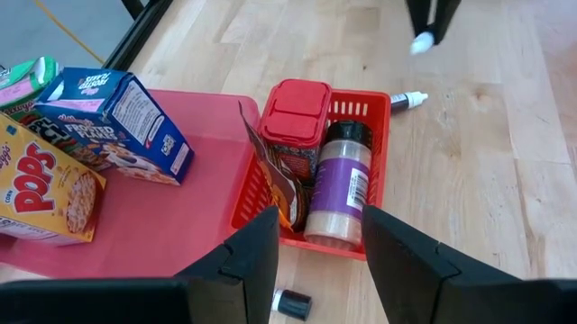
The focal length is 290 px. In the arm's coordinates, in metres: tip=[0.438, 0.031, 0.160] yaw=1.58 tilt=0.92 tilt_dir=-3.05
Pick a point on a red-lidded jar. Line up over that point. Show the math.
Red-lidded jar: at (293, 121)
Going straight down, the gripper lands at: (324, 290)
Error right in the picture ≈ -0.016 m
Error up in the picture ≈ 0.110 m
Picture right, in the arm's axes = (cos(yaw), sin(yaw)) = (cos(1.58), sin(1.58)) = (-0.009, 1.000)
Picture up, in the arm's axes = (-sin(yaw), cos(yaw)) = (-1.000, -0.009)
Move = error right × picture right + error up × picture up = -0.016 × (-0.009, 1.000) + 0.110 × (-1.000, -0.009) = (-0.110, -0.017) m
Goal = tip + move = (0.438, 0.031) + (-0.110, -0.017) = (0.328, 0.014) m
Length of the move = √((-0.110)² + (-0.017)²) = 0.111 m
Lined up before the move (within 0.02 m)? 0.111 ≥ 0.02, so no
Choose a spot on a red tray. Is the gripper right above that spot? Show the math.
Red tray: at (163, 221)
Going straight down, the gripper lands at: (324, 290)
Error right in the picture ≈ -0.159 m
Error up in the picture ≈ 0.069 m
Picture right, in the arm's axes = (cos(yaw), sin(yaw)) = (cos(1.58), sin(1.58)) = (-0.009, 1.000)
Picture up, in the arm's axes = (-sin(yaw), cos(yaw)) = (-1.000, -0.009)
Move = error right × picture right + error up × picture up = -0.159 × (-0.009, 1.000) + 0.069 × (-1.000, -0.009) = (-0.068, -0.160) m
Goal = tip + move = (0.438, 0.031) + (-0.068, -0.160) = (0.370, -0.129) m
Length of the move = √((-0.068)² + (-0.160)²) = 0.174 m
Lined up (within 0.02 m)? 0.174 ≥ 0.02, so no
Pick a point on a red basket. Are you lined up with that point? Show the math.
Red basket: at (361, 106)
Going straight down, the gripper lands at: (324, 290)
Error right in the picture ≈ 0.046 m
Error up in the picture ≈ 0.154 m
Picture right, in the arm's axes = (cos(yaw), sin(yaw)) = (cos(1.58), sin(1.58)) = (-0.009, 1.000)
Picture up, in the arm's axes = (-sin(yaw), cos(yaw)) = (-1.000, -0.009)
Move = error right × picture right + error up × picture up = 0.046 × (-0.009, 1.000) + 0.154 × (-1.000, -0.009) = (-0.154, 0.045) m
Goal = tip + move = (0.438, 0.031) + (-0.154, 0.045) = (0.284, 0.076) m
Length of the move = √((-0.154)² + 0.045²) = 0.160 m
Lined up (within 0.02 m)? 0.160 ≥ 0.02, so no
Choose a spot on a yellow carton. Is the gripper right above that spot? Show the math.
Yellow carton: at (50, 188)
Going straight down, the gripper lands at: (324, 290)
Error right in the picture ≈ -0.237 m
Error up in the picture ≈ 0.079 m
Picture right, in the arm's axes = (cos(yaw), sin(yaw)) = (cos(1.58), sin(1.58)) = (-0.009, 1.000)
Picture up, in the arm's axes = (-sin(yaw), cos(yaw)) = (-1.000, -0.009)
Move = error right × picture right + error up × picture up = -0.237 × (-0.009, 1.000) + 0.079 × (-1.000, -0.009) = (-0.077, -0.238) m
Goal = tip + move = (0.438, 0.031) + (-0.077, -0.238) = (0.361, -0.207) m
Length of the move = √((-0.077)² + (-0.238)²) = 0.250 m
Lined up (within 0.02 m)? 0.250 ≥ 0.02, so no
